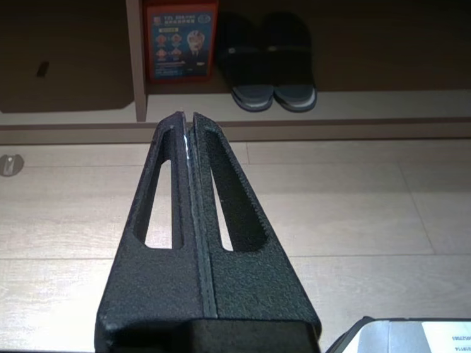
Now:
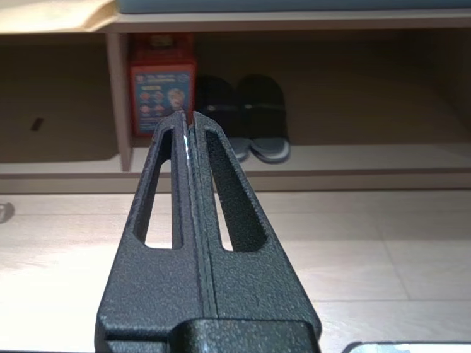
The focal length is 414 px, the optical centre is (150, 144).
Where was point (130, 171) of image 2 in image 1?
[145, 121]
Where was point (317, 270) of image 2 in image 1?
[342, 223]
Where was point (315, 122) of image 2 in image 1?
[344, 66]
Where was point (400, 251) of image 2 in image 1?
[427, 203]
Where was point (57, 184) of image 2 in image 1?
[67, 135]
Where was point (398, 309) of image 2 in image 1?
[422, 264]
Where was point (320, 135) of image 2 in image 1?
[349, 81]
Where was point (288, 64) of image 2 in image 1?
out of view
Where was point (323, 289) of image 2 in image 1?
[347, 243]
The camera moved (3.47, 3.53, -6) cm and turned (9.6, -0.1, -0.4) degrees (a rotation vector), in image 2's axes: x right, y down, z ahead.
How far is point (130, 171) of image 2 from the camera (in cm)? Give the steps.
In image 1: (145, 121)
Lens distortion: small
With the camera's turn undone = (145, 121) rotated by (-9.6, 0.1, 0.4) degrees = (146, 191)
Disparity in y = 191 - 171 = 20 px
Pixels from centre = 191 - 144 = 47 px
Depth = (focal length * move down - pixels from centre * move ahead) / disparity = (414 * 3.53 - 47 * (-6)) / 20 = (1461.42 - (-282)) / 20 = 1743.42 / 20 = 87.2 cm
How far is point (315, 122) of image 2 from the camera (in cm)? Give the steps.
In image 1: (344, 66)
Lens distortion: small
With the camera's turn undone = (344, 66) rotated by (-9.6, 0.1, 0.4) degrees = (342, 138)
Disparity in x = 342 - 315 = 27 px
Pixels from centre = 342 - 150 = 192 px
Depth = (focal length * move right - pixels from centre * move ahead) / disparity = (414 * 3.47 - 192 * (-6)) / 27 = (1436.58 - (-1152)) / 27 = 2588.58 / 27 = 95.9 cm
